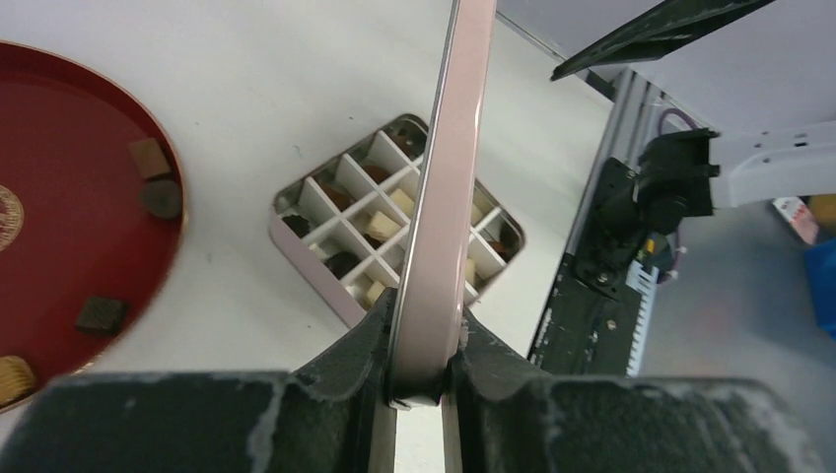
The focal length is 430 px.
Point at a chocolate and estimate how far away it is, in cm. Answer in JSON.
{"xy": [100, 319], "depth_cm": 30.7}
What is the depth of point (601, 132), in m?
0.607
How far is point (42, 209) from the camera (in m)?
0.332
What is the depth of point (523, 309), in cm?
45.6
